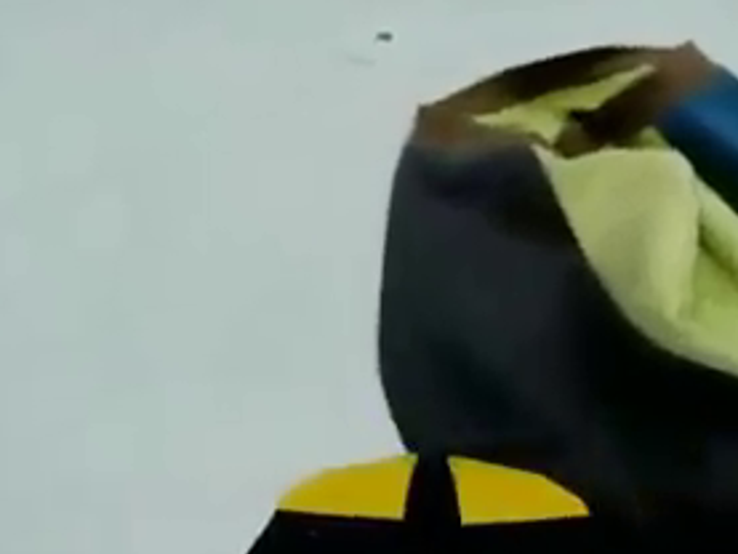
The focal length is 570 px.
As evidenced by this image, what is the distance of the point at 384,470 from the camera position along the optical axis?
10.6cm

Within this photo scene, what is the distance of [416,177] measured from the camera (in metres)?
0.203

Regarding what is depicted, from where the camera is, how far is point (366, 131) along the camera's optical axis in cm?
23.2

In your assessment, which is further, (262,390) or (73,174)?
(73,174)

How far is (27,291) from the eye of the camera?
0.165 m

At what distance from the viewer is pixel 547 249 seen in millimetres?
167

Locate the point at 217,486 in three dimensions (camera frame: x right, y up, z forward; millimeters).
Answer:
(-37, -50, 126)

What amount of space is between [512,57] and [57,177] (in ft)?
0.789

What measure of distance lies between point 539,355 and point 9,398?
0.148 meters

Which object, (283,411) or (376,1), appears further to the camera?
(376,1)

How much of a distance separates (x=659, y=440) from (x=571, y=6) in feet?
1.171

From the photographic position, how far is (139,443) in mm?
133

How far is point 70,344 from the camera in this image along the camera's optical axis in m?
0.152

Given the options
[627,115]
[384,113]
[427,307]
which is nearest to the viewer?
[427,307]

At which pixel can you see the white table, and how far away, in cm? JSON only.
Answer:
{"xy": [46, 182], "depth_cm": 20.5}

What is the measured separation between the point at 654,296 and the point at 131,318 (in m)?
0.146

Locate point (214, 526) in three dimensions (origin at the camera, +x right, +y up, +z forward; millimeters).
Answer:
(-36, -58, 119)

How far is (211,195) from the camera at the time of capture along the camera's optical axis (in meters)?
0.200
